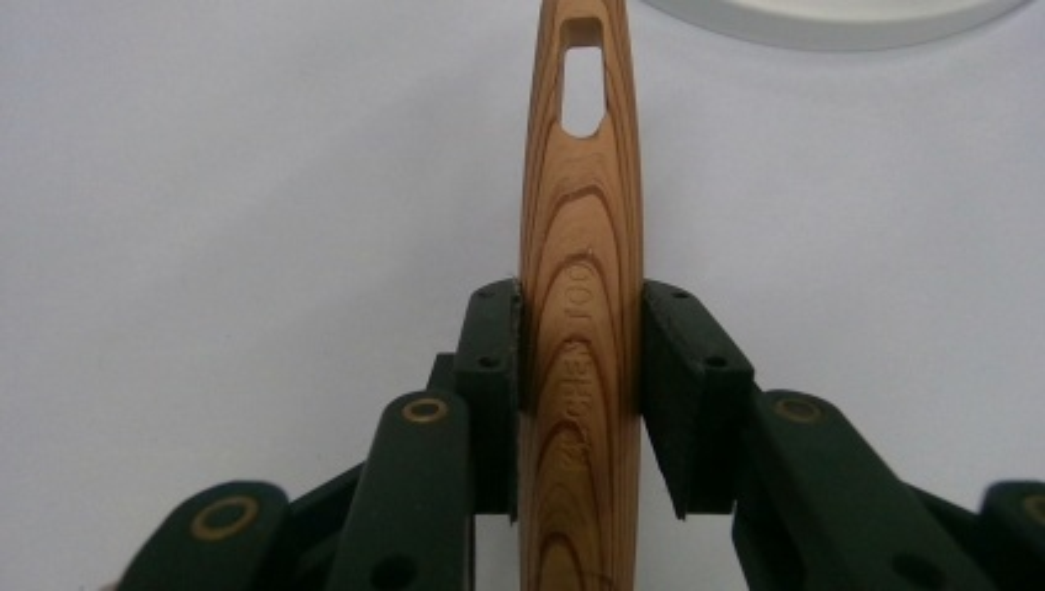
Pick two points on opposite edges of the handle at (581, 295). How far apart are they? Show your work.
True size ≈ 2.1 cm
Endpoints: (523, 295), (639, 295)
Size in pixels = 639 − 523 = 116 px
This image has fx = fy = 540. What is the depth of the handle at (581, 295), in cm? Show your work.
Distance = focal length × true size / size in pixels = 540 × 2.1 / 116 = 9.8 cm
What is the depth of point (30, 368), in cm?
13.7
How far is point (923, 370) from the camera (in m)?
0.14
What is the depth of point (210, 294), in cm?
14.1
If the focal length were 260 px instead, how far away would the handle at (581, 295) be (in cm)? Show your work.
Distance = focal length × true size / size in pixels = 260 × 2.1 / 116 = 4.7 cm
